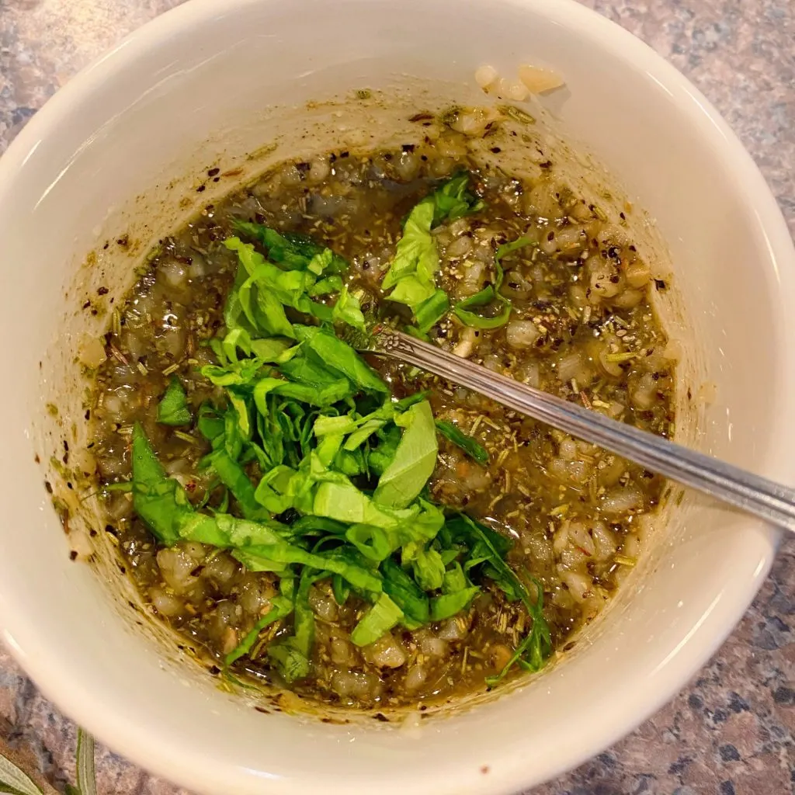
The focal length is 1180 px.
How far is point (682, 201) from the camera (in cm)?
14.6
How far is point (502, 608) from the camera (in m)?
0.161
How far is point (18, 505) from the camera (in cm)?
14.4
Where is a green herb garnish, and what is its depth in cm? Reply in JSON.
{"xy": [328, 453], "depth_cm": 15.5}
